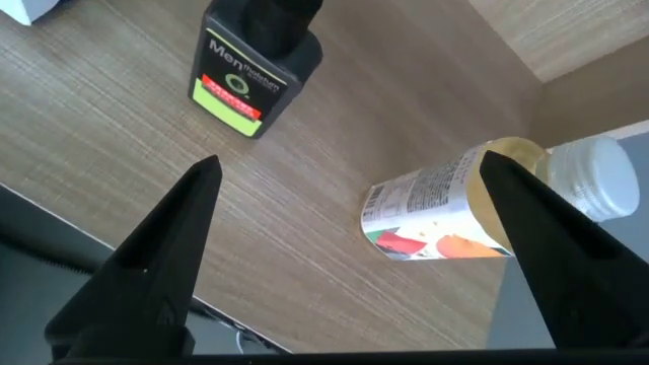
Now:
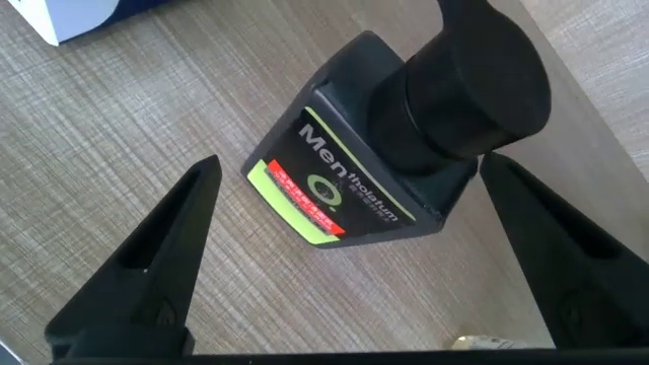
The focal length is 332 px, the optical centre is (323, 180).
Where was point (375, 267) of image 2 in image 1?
[301, 148]
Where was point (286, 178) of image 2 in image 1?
[215, 85]
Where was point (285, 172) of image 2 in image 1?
[213, 81]
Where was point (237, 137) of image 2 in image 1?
[179, 73]
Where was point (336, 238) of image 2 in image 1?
[259, 122]
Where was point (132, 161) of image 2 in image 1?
[109, 100]
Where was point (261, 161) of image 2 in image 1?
[197, 80]
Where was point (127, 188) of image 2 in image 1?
[110, 118]
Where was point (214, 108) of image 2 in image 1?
[158, 55]
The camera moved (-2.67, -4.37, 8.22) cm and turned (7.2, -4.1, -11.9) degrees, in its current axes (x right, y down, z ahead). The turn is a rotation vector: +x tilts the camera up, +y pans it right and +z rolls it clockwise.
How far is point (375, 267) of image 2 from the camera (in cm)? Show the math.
In image 1: (301, 148)
Lens distortion: small
Without the rotation = (301, 148) rotated by (-7.2, 4.1, 11.9) degrees = (327, 188)
Disparity in y = 188 − 267 = -79 px
Pixels from centre = 188 − 180 = 8 px
Depth = (focal length × move down − pixels from centre × move ahead) ÷ disparity = (332 × (-4.37) − 8 × 8.22) ÷ (-79) = (-1450.84 − 65.76) ÷ (-79) = -1516.6 ÷ (-79) = 19.2 cm
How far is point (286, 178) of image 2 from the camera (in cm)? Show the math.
In image 1: (215, 85)
Lens distortion: small
Without the rotation = (215, 85) rotated by (-7.2, 4.1, 11.9) degrees = (260, 113)
Disparity in y = 113 − 178 = -65 px
Pixels from centre = 113 − 180 = -67 px
Depth = (focal length × move down − pixels from centre × move ahead) ÷ disparity = (332 × (-4.37) − (-67) × 8.22) ÷ (-65) = (-1450.84 − (-550.74)) ÷ (-65) = -900.1 ÷ (-65) = 13.8 cm
